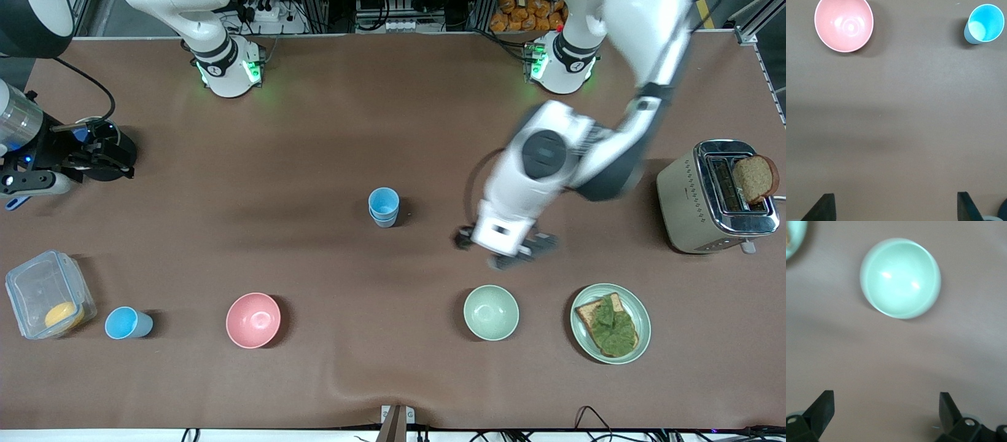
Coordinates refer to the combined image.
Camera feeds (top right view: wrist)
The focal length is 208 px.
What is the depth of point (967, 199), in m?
0.134
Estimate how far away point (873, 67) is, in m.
0.528
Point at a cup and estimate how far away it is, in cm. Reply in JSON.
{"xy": [984, 23], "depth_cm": 49.0}
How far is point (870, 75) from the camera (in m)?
0.532
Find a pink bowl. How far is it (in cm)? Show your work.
Position in the image: (843, 20)
Opposite edges: (814, 21), (873, 21)
Size in the image = 873 − 814 = 59 px
Physical size ≈ 13.2 cm
Distance from the camera = focal length × physical size / size in the image = 208 × 13.2 / 59 = 46.5 cm
